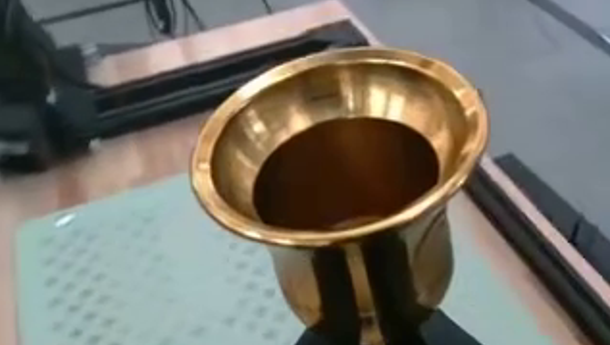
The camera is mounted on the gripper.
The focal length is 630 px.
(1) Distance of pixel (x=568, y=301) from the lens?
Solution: Measured from the camera, pixel (x=568, y=301) is 455 millimeters away.
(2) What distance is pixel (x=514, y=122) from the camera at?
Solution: Looking through the camera, pixel (x=514, y=122) is about 1942 millimeters away.
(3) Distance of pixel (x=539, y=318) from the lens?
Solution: The camera sees pixel (x=539, y=318) at a depth of 451 millimeters.
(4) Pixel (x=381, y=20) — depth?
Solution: The estimated depth of pixel (x=381, y=20) from the camera is 2517 millimeters.
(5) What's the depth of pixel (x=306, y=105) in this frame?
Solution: Pixel (x=306, y=105) appears at a camera distance of 94 millimeters.
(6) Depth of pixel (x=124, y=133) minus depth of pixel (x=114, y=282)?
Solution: Seen from the camera, pixel (x=124, y=133) lies further off than pixel (x=114, y=282) by about 164 millimeters.
